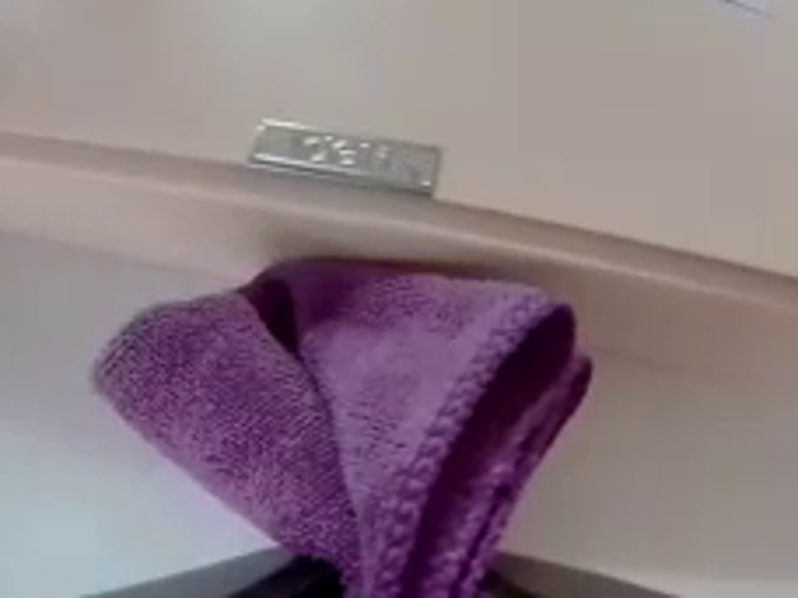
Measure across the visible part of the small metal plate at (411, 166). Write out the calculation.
Actual size ≈ 3.7 cm
Edges: (255, 143), (438, 172)
Size in pixels = √((438 - 255)² + (172 - 143)²) = 185 px
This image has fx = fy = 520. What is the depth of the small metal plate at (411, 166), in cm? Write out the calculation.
Depth = focal length × actual size / size in pixels = 520 × 3.7 / 185 = 10.4 cm
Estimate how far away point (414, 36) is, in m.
0.109
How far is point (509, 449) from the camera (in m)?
0.091
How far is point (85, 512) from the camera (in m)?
0.140
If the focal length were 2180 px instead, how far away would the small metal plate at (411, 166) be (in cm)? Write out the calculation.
Depth = focal length × actual size / size in pixels = 2180 × 3.7 / 185 = 43.6 cm
